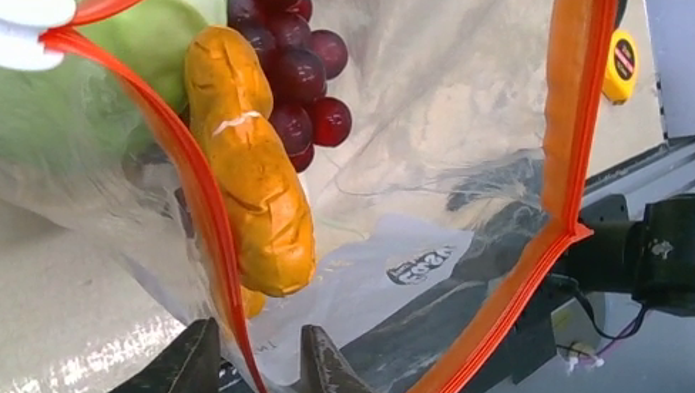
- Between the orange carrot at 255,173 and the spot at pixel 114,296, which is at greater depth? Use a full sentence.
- Of the orange carrot at 255,173 and the spot at pixel 114,296, the one sitting further away is the spot at pixel 114,296.
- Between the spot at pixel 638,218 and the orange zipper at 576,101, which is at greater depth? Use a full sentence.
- Of the spot at pixel 638,218 and the orange zipper at 576,101, the one sitting further away is the spot at pixel 638,218.
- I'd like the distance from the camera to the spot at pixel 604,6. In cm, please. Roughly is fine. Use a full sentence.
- The distance between the lens and the spot at pixel 604,6 is 15cm.
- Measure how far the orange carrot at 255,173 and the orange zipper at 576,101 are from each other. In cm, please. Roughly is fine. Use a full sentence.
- Between the orange carrot at 255,173 and the orange zipper at 576,101, the distance is 9cm.
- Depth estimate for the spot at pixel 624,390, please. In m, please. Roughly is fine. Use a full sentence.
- The z-distance from the camera to the spot at pixel 624,390 is 0.64m.
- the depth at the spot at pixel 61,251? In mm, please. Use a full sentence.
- Looking through the camera, the spot at pixel 61,251 is about 302mm away.
